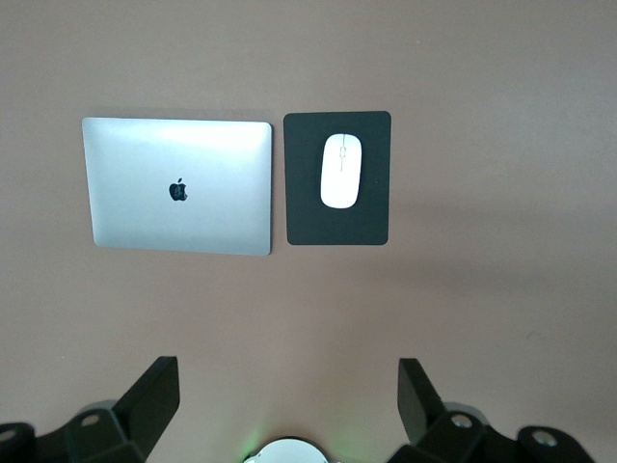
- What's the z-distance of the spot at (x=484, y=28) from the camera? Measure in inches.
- 20.9 inches
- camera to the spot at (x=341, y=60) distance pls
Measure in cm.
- 54.9 centimeters
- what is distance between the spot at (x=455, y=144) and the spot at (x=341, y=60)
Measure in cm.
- 21.2 centimeters
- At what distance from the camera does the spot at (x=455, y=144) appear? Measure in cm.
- 56.7 centimeters
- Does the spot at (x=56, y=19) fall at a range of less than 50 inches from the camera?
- yep
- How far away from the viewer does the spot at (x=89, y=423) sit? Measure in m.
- 0.101 meters
